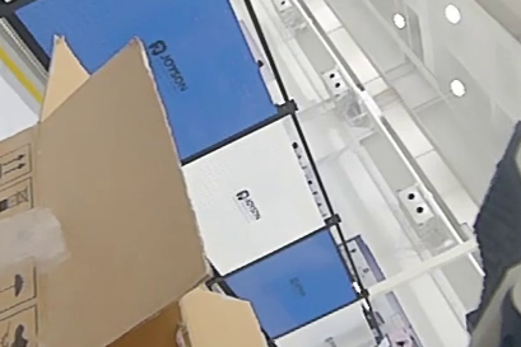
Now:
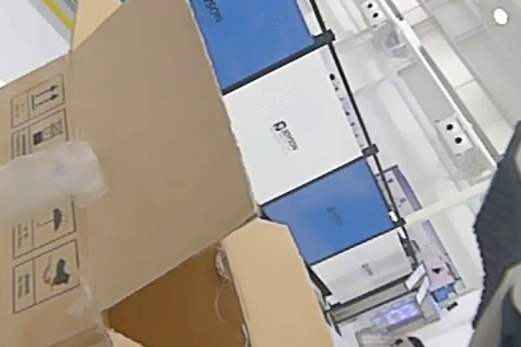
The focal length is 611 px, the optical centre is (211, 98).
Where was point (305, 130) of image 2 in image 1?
[267, 199]
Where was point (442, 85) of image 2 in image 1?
[403, 155]
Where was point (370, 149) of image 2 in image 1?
[332, 218]
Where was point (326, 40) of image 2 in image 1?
[289, 109]
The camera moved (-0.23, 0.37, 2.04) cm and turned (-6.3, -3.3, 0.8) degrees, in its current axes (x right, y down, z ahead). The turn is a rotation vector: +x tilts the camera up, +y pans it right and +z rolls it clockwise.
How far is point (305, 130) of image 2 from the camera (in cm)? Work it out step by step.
Match in image 1: (267, 199)
Lens distortion: small
With the camera's turn undone = (267, 199) rotated by (6.3, 3.3, -0.8) degrees = (303, 130)
Disparity in x = 303 − 305 = -2 px, too small to triangulate
Estimated depth ≈ 420.6 cm
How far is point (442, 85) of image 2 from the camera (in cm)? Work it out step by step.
Match in image 1: (403, 155)
Lens distortion: small
With the camera's turn undone = (403, 155) rotated by (6.3, 3.3, -0.8) degrees = (442, 85)
Disparity in x = 442 − 442 = 0 px, too small to triangulate
Estimated depth ≈ 724.8 cm
